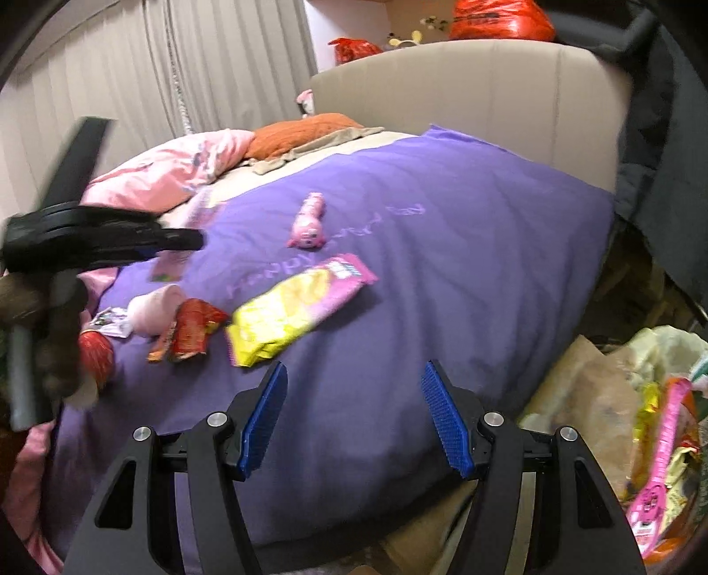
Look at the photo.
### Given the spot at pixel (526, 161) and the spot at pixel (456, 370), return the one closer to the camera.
The spot at pixel (456, 370).

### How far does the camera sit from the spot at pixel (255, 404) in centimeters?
8.3 cm.

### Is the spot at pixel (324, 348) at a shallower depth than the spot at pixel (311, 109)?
Yep.

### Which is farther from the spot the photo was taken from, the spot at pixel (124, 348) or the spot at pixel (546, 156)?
The spot at pixel (546, 156).

